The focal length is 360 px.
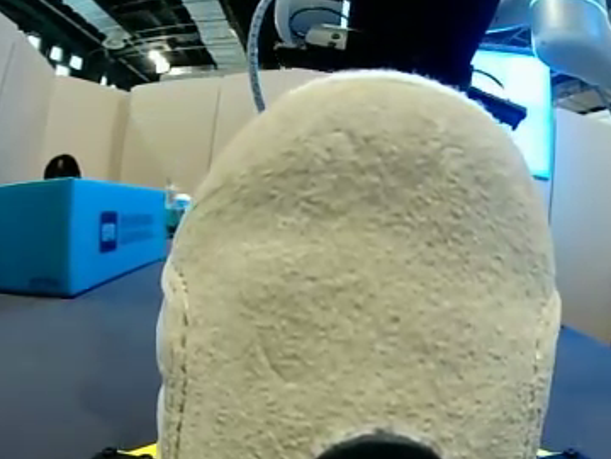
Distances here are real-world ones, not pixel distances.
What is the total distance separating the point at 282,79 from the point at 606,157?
7.852 ft

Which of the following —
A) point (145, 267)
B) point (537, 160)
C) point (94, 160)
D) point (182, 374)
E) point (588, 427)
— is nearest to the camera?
point (182, 374)

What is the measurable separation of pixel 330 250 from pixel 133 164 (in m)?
2.863

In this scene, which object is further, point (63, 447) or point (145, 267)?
point (145, 267)

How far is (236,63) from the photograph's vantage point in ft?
16.482

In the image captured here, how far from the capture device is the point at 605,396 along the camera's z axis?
178mm

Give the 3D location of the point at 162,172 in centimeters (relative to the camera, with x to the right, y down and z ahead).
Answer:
(-105.5, -45.0, 249.5)

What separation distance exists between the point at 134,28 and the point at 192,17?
1.030m

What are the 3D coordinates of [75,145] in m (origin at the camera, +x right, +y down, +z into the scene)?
(-1.616, -0.665, 2.119)

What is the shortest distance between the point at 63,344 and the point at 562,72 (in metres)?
0.661

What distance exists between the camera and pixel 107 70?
4653 millimetres

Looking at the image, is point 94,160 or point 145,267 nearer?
point 145,267

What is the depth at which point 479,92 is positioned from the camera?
16.6 cm

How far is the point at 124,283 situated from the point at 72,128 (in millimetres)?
2283

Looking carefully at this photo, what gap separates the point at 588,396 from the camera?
18.2 cm

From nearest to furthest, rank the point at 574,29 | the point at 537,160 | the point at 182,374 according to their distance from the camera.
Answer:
the point at 182,374
the point at 574,29
the point at 537,160

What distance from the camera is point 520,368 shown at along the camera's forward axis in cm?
4.7

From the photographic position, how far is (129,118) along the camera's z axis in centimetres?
254.0

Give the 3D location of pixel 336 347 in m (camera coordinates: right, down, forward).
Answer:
(0.004, 0.017, 0.049)

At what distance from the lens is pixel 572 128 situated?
1.961 meters

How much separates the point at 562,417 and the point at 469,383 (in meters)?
0.199

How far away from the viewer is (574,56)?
1.141ft

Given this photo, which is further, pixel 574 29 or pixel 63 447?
pixel 574 29
